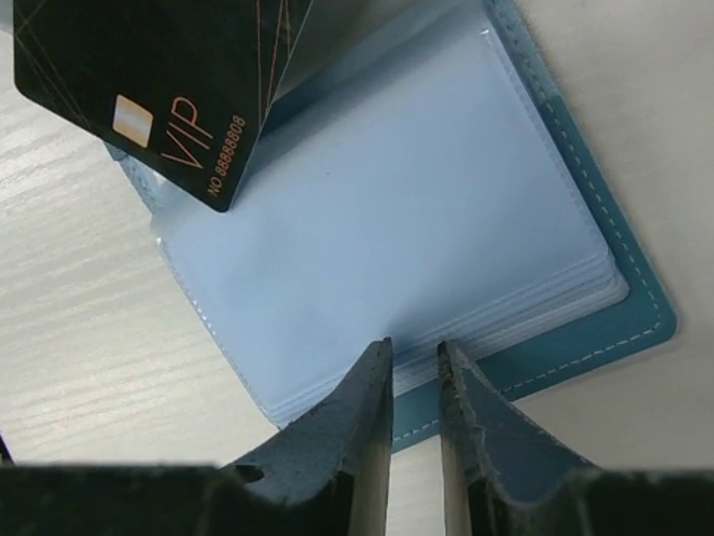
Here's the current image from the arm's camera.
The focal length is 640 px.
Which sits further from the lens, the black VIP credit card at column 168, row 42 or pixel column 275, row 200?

pixel column 275, row 200

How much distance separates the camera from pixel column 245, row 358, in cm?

16.3

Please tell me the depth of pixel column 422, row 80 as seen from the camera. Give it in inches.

5.3

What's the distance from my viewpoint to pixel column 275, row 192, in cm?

15.0

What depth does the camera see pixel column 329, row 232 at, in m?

0.148

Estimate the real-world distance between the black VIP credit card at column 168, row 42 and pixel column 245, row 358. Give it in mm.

75

